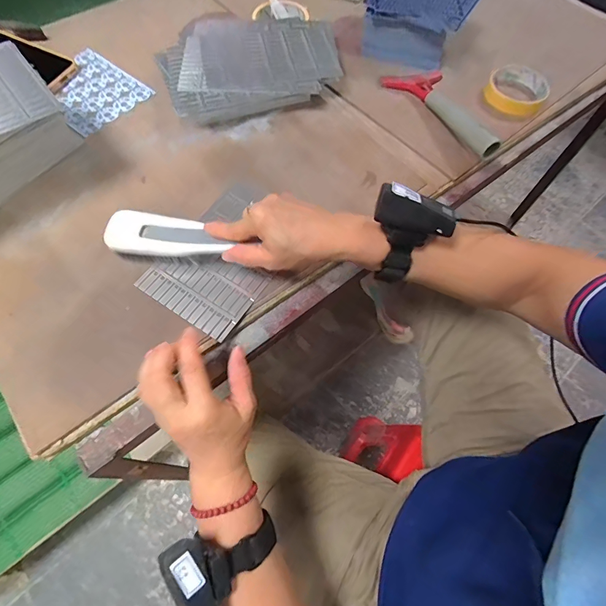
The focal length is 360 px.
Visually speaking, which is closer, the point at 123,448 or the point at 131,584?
the point at 123,448

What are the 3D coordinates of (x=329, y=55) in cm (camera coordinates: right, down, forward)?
(3.9, -36.2, 53.2)

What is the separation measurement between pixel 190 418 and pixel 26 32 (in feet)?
2.25

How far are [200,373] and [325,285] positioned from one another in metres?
0.18

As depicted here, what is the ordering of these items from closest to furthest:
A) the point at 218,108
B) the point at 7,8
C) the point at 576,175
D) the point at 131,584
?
the point at 218,108 → the point at 7,8 → the point at 131,584 → the point at 576,175

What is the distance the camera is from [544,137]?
558mm

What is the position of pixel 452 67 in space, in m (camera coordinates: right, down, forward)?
(0.239, -0.376, 0.580)

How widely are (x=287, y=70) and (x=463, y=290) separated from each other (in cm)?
39.9

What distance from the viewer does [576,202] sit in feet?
4.93

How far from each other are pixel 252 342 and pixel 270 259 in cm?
9.4

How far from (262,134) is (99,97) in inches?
9.93

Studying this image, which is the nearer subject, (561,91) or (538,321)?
(538,321)

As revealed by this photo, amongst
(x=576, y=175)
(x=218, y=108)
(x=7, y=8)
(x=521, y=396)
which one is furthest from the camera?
(x=576, y=175)

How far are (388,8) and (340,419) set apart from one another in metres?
0.95

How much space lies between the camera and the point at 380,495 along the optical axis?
19.13 inches

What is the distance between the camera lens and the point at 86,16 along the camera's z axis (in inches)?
28.66

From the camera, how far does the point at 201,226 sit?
39.4 centimetres

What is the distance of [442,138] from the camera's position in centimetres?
51.3

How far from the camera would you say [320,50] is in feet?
1.76

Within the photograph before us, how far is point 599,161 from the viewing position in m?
1.59

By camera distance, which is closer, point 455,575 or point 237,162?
point 455,575

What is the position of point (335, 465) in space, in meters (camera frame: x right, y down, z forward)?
(0.048, 0.238, 0.530)

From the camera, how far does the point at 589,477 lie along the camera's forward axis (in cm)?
9.6
